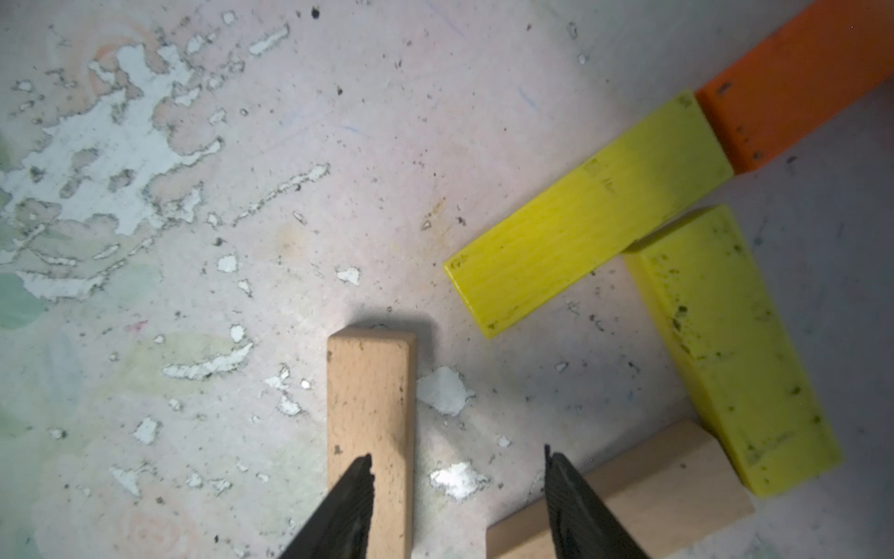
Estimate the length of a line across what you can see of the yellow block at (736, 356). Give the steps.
Real size ≈ 9.1 cm
Endpoints: (672, 224), (797, 483)
Size in the image = √((797 − 672)² + (483 − 224)²) = 288 px
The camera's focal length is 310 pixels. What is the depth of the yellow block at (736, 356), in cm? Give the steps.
Distance = focal length × real size ÷ size in the image = 310 × 9.1 ÷ 288 = 9.8 cm
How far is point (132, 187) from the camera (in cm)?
12.3
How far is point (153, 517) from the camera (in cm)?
13.6
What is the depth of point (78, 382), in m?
0.132
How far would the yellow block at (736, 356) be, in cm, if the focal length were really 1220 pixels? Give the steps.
Distance = focal length × real size ÷ size in the image = 1220 × 9.1 ÷ 288 = 38.5 cm
